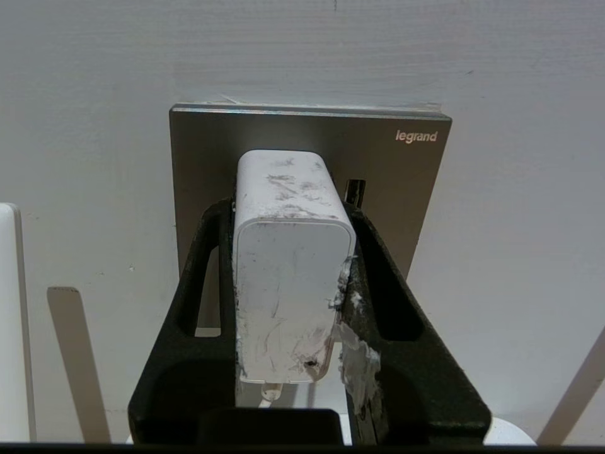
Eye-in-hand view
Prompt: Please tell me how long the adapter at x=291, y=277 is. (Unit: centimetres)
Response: Approx. 7.0 cm

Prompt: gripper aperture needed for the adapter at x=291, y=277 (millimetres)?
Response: Approx. 28 mm

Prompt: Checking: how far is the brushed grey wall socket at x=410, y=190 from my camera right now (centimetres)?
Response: Approx. 13.6 cm

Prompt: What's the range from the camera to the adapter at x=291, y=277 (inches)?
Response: Approx. 4.0 in

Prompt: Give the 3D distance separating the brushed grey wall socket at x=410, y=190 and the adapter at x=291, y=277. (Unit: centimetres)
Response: Approx. 6.1 cm

